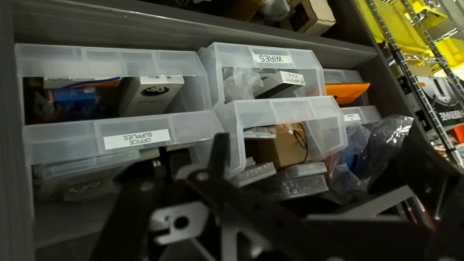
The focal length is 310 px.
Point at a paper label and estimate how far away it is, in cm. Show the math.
Pixel: (140, 138)
Opposite edges: (104, 143), (169, 135)
Apparent span = √((169 − 104)² + (143 − 135)²) = 65 px
Real span ≈ 9.0 cm
Distance from the camera = focal length × real span ÷ apparent span = 310 × 9.0 ÷ 65 = 42.9 cm
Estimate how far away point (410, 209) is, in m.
0.81
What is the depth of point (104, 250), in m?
0.08
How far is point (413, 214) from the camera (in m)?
0.81
